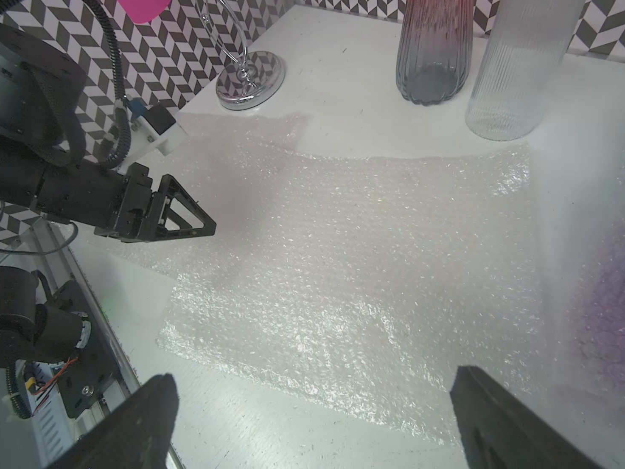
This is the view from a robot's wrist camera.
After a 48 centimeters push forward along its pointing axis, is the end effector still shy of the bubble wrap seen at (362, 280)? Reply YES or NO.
NO
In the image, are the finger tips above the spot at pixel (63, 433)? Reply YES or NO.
YES.
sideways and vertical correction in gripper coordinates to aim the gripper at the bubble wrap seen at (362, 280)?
Shift 8.3 centimeters right and 11.3 centimeters down.
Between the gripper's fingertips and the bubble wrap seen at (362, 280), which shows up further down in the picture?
In the picture, the gripper's fingertips appear further down.
